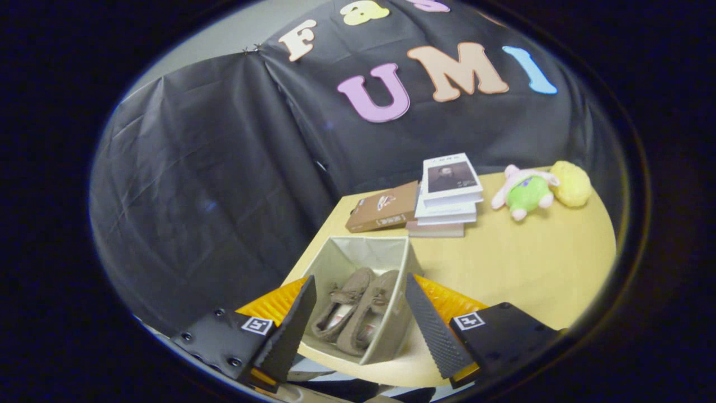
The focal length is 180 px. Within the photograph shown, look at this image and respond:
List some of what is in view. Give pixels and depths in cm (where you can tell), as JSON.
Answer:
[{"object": "brown book", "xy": [383, 215], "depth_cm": 57.8}, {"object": "yellow plush", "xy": [571, 183]}, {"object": "open beige storage box", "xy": [404, 258], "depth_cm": 28.2}, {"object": "light wooden table", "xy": [531, 263]}]

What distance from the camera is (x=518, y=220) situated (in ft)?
1.25

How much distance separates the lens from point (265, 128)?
2.427 feet

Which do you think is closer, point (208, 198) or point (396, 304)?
point (396, 304)

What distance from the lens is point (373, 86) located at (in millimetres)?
657

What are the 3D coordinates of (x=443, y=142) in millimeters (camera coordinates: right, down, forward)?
(365, -343, 722)

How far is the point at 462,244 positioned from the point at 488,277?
0.442 feet

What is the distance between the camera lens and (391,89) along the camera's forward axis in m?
0.64

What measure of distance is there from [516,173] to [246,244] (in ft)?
3.32

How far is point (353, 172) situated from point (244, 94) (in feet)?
2.71

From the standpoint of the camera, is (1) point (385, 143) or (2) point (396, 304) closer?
(2) point (396, 304)

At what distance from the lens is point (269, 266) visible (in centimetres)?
68.9

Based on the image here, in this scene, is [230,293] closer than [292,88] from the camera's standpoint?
Yes

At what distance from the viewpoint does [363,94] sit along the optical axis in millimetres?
703

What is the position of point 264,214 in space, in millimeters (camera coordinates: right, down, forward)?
(-422, 26, 713)

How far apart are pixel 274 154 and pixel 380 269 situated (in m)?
0.76

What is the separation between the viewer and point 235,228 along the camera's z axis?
0.60 metres

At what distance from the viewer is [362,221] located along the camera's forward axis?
623mm
